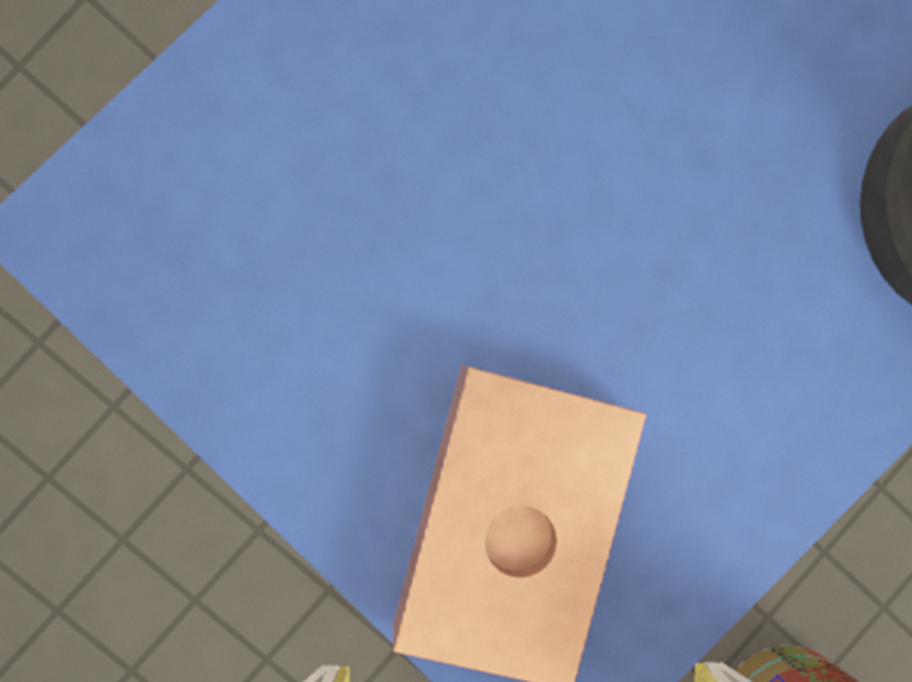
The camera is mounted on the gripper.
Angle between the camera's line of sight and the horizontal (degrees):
85 degrees
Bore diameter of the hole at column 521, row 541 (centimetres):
2.4 cm
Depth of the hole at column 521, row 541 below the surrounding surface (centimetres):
0.9 cm
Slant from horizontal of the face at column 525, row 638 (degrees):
0 degrees
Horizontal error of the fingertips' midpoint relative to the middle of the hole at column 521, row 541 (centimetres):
2.2 cm
